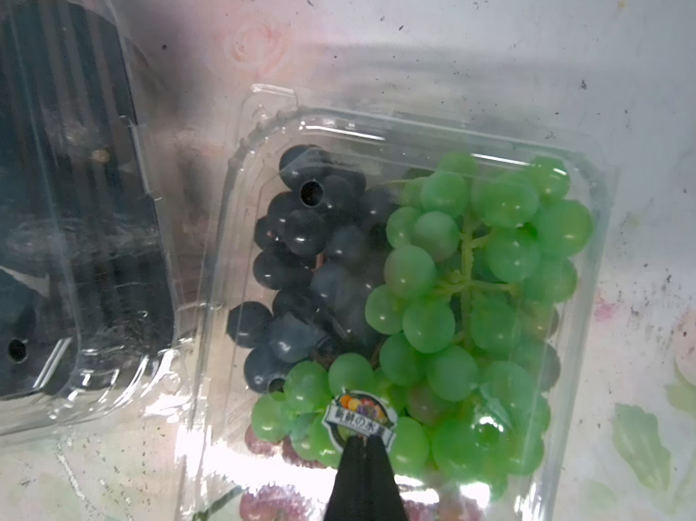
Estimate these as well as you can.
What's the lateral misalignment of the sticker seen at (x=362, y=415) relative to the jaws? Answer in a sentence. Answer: Centering the tool tip on the sticker seen at (x=362, y=415) calls for a sideways translation of 1 millimeter to the right.
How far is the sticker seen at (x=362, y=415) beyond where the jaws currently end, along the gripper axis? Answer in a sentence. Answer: The fingertips would come level with the sticker seen at (x=362, y=415) after a forward move of 16 millimeters.
